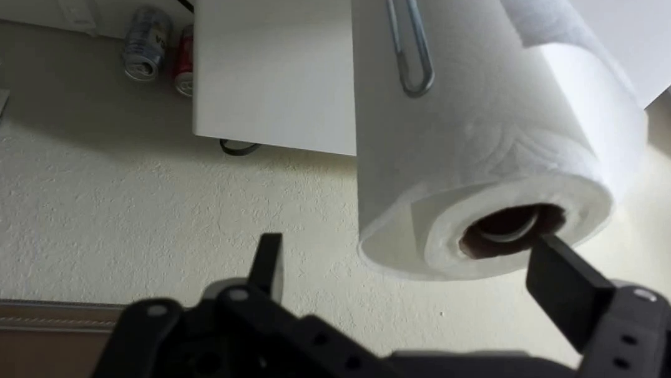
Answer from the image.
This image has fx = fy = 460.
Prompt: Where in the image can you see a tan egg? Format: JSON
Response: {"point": null}

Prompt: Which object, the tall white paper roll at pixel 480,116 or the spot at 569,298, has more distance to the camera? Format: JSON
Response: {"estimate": "tall white paper roll at pixel 480,116"}

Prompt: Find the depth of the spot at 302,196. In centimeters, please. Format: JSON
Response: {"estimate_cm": 70}

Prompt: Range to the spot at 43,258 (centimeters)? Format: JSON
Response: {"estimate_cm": 55}

